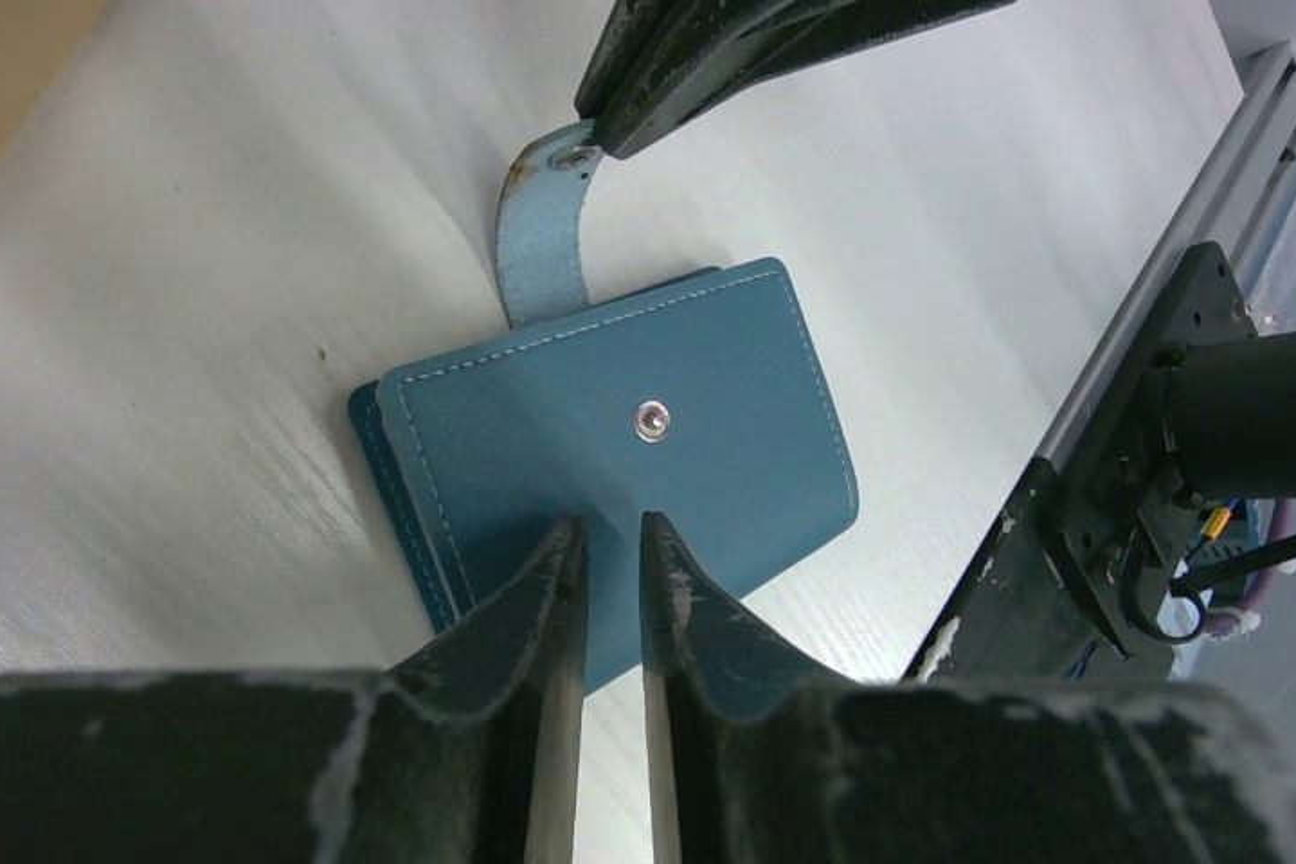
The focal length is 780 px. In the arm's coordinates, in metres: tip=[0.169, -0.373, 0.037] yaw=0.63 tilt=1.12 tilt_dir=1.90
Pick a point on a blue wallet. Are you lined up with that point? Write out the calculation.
Blue wallet: at (645, 404)
Going straight down, the gripper lands at: (546, 535)
Error right in the image ~ 0.011 m
Error up in the image ~ 0.027 m
Image right, in the arm's axes = (cos(yaw), sin(yaw)) = (cos(0.63), sin(0.63)) = (0.808, 0.589)
Image up, in the arm's axes = (-sin(yaw), cos(yaw)) = (-0.589, 0.808)
Move = error right * image right + error up * image up = 0.011 * (0.808, 0.589) + 0.027 * (-0.589, 0.808) = (-0.007, 0.028) m
Goal = tip + move = (0.169, -0.373) + (-0.007, 0.028) = (0.162, -0.345) m
Length of the move = sqrt((-0.007)**2 + 0.028**2) = 0.029 m
Lined up (within 0.02 m)? 0.029 >= 0.02, so no
